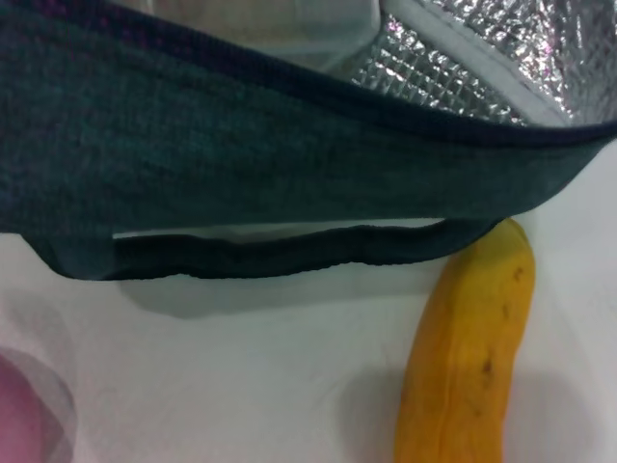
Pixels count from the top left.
Q1. How far from the banana near (472, 357) is point (66, 431)? Tell me briefly.
A1. Roughly 142 mm in a straight line.

